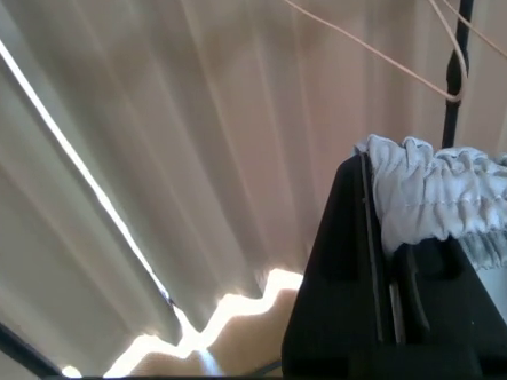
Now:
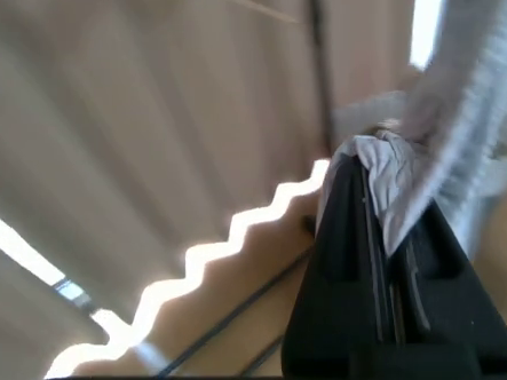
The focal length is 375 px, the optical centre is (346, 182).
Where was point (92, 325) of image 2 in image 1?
[172, 319]
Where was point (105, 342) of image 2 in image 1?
[178, 340]
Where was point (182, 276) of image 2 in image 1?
[258, 296]
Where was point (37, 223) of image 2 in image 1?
[150, 217]
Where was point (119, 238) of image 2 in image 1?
[212, 246]
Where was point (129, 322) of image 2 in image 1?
[200, 327]
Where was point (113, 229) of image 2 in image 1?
[210, 237]
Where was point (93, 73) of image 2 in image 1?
[230, 95]
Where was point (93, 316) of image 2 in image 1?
[172, 311]
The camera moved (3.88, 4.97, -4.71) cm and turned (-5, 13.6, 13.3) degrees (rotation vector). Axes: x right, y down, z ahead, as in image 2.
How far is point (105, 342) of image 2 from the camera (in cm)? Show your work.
Match in image 1: (178, 340)
Lens distortion: small
Without the rotation = (178, 340) rotated by (5, -13.6, -13.3) degrees = (111, 369)
Parallax in y = 369 − 342 = 27 px
Pixels from centre = 369 − 182 = 187 px
Depth = (focal length × move down − pixels from centre × move ahead) ÷ parallax = (375 × 4.97 − 187 × (-4.71)) ÷ 27 = (1863.75 − (-880.77)) ÷ 27 = 2744.52 ÷ 27 = 101.6 cm
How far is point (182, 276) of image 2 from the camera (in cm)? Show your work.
Match in image 1: (258, 296)
Lens distortion: small
Without the rotation = (258, 296) rotated by (5, -13.6, -13.3) degrees = (189, 297)
Parallax in y = 297 − 276 = 21 px
Pixels from centre = 297 − 182 = 115 px
Depth = (focal length × move down − pixels from centre × move ahead) ÷ parallax = (375 × 4.97 − 115 × (-4.71)) ÷ 21 = (1863.75 − (-541.65)) ÷ 21 = 2405.4 ÷ 21 = 114.5 cm
